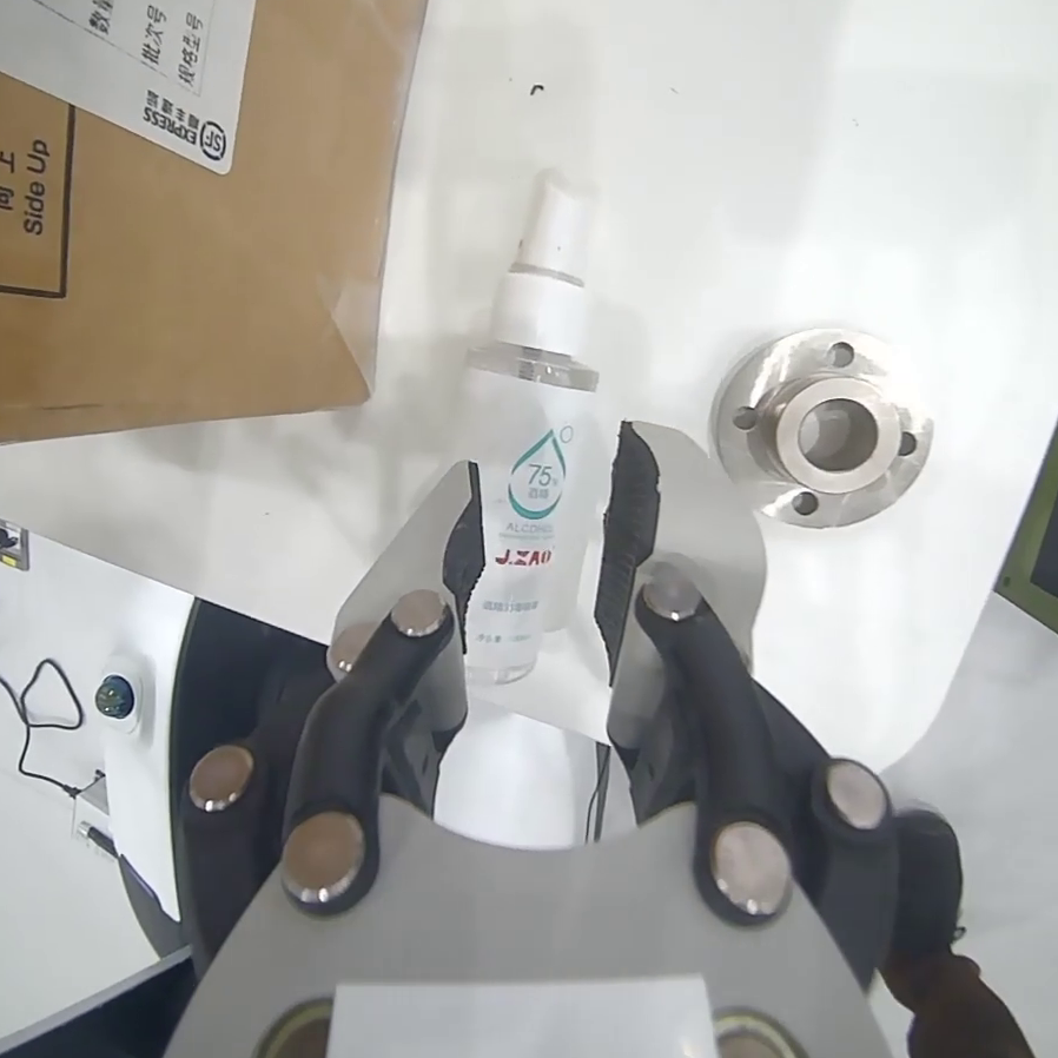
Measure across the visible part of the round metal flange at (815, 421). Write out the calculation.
Physical size ≈ 5.7 cm
Endpoints: (775, 341), (865, 518)
Size in the image = √((865 − 775)² + (518 − 341)²) = 199 px
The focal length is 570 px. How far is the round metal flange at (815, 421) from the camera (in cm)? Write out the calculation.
Distance = focal length × physical size / size in the image = 570 × 5.7 / 199 = 16.3 cm
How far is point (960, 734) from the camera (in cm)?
80.4
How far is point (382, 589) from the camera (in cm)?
9.5
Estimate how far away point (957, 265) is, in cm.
14.8
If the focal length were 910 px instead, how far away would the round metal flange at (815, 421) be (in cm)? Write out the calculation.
Distance = focal length × physical size / size in the image = 910 × 5.7 / 199 = 26.1 cm
